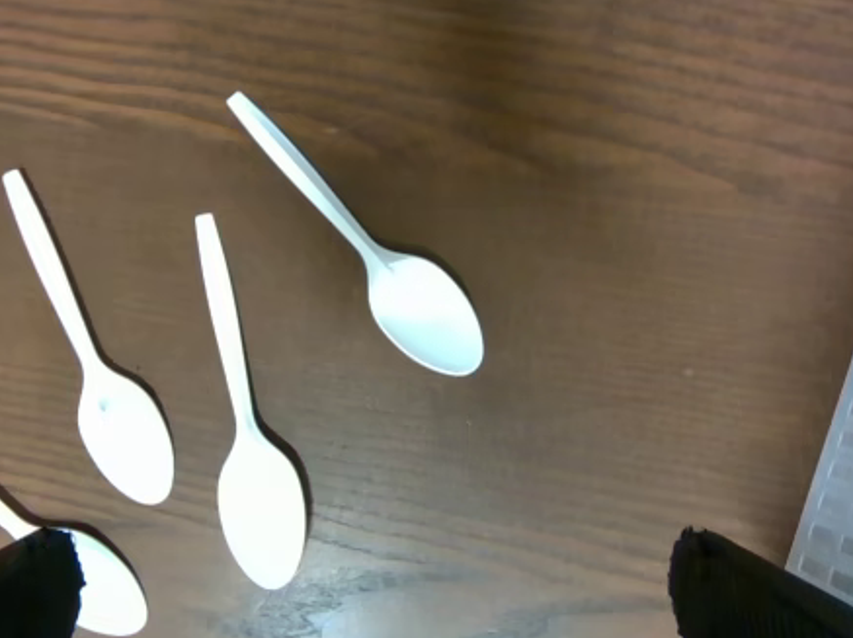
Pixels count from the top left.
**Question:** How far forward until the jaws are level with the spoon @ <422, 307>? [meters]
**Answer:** Around 0.19 m forward.

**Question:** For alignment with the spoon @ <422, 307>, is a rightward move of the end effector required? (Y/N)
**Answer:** Y.

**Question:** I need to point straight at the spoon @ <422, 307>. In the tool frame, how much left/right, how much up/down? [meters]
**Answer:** It's 0.02 m right and 0.04 m down.

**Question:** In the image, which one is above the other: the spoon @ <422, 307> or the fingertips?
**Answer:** The spoon @ <422, 307> appears above the fingertips in the image.

